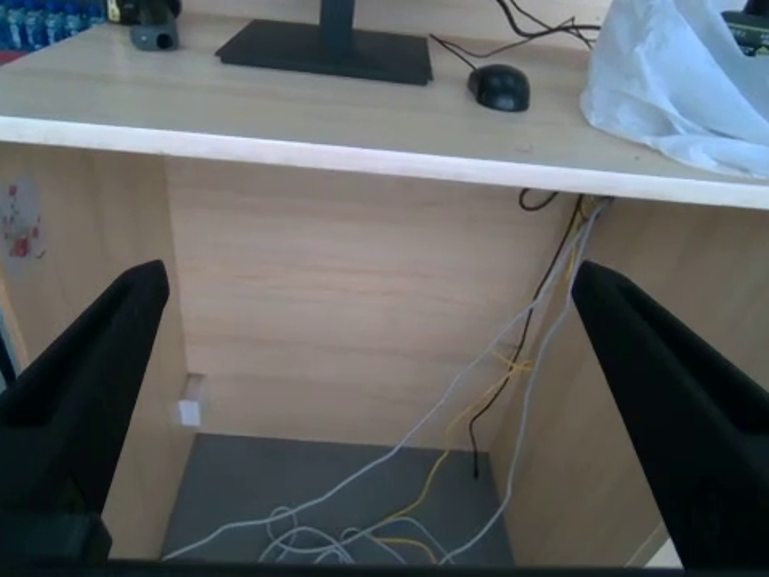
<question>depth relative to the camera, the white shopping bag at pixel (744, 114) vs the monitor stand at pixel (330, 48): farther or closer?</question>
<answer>closer</answer>
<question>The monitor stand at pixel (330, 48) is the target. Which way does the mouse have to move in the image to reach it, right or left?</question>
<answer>left</answer>
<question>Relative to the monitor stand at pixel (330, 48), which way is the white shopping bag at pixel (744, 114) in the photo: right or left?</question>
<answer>right</answer>
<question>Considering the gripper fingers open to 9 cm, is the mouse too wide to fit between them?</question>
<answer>no</answer>
